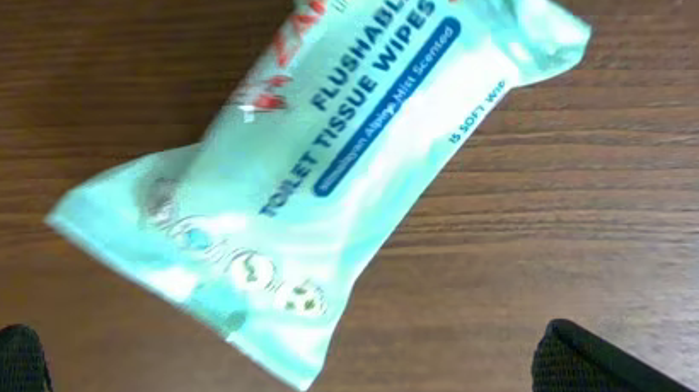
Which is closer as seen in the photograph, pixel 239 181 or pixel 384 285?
pixel 239 181

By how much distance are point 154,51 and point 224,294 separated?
75 millimetres

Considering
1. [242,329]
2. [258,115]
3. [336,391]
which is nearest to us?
[258,115]

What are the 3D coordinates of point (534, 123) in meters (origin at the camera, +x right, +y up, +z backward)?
(0.053, 0.021, -0.163)

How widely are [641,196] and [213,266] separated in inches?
4.83

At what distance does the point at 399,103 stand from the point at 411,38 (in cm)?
1.4

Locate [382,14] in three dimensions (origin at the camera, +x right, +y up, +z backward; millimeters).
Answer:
(7, 39, -117)

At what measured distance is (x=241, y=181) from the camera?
0.128 m

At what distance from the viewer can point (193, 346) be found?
0.593 ft

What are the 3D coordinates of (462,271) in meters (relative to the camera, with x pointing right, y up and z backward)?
(0.034, -0.023, -0.173)

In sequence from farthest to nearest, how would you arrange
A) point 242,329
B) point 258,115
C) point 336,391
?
point 336,391, point 242,329, point 258,115

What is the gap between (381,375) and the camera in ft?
0.594

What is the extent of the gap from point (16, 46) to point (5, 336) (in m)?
0.115

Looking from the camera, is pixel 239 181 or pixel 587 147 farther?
pixel 587 147

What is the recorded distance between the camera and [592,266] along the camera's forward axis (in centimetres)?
17.2

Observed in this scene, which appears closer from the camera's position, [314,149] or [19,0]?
[314,149]

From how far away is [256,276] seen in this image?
14.1 centimetres

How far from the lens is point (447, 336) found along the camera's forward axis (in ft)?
0.583

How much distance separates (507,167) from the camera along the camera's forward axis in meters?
0.166

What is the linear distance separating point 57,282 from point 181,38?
0.091m

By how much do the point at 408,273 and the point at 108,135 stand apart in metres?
0.102

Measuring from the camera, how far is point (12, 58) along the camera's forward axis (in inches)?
6.35

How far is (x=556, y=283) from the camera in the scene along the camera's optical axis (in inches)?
6.81
